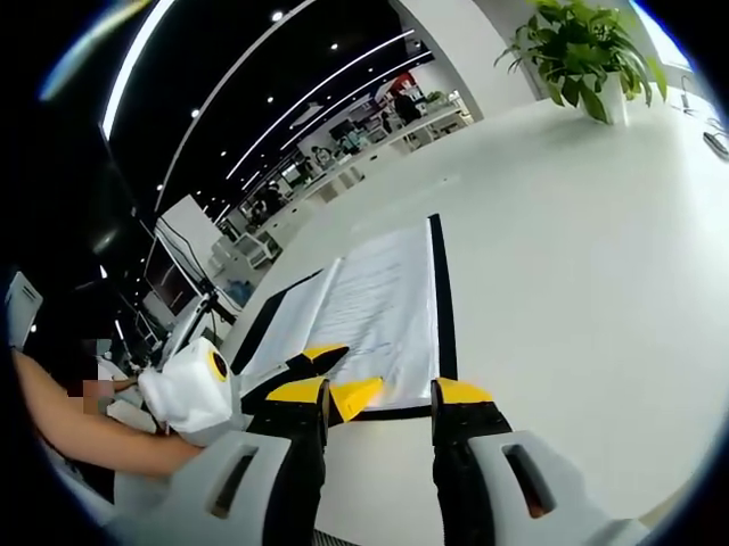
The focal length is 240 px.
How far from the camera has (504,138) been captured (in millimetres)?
497

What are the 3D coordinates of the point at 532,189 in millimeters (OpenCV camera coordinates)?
(231, -130, 278)

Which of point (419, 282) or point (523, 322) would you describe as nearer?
point (523, 322)

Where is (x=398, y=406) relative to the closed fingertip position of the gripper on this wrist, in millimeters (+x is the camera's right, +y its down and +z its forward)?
(16, 44, 51)

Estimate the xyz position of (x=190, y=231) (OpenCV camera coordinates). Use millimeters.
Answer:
(-3348, -857, 3399)

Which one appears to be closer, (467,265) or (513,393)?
(513,393)

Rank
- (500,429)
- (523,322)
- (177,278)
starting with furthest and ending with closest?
(177,278) → (523,322) → (500,429)

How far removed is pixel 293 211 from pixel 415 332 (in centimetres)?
281.1

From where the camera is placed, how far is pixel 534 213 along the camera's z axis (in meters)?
0.244

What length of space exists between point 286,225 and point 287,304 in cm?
247.7

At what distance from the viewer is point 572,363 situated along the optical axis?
116mm

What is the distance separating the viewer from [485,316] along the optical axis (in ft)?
0.639

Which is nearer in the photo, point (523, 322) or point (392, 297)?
point (523, 322)

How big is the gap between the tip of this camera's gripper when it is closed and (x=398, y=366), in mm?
73

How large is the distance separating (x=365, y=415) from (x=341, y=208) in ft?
2.623

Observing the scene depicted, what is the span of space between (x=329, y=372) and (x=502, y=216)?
0.941 feet

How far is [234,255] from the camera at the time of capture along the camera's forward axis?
3.203 metres

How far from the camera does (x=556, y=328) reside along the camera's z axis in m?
0.142

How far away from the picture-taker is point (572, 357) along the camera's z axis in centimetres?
11.9

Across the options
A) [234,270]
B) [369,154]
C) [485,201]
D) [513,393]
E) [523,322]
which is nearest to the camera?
[513,393]

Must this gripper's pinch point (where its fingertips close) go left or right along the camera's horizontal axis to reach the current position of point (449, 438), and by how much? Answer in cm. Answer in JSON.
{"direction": "right", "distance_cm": 2.1}

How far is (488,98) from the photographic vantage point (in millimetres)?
1794

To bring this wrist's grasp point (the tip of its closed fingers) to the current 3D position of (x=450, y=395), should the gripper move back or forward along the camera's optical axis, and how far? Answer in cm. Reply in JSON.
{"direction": "back", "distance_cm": 3.7}

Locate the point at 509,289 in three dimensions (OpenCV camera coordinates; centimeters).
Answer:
(12.6, 1.0, 19.8)

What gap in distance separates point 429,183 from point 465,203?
19.3cm

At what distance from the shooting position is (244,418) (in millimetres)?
151

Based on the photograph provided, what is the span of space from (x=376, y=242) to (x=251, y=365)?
323 millimetres
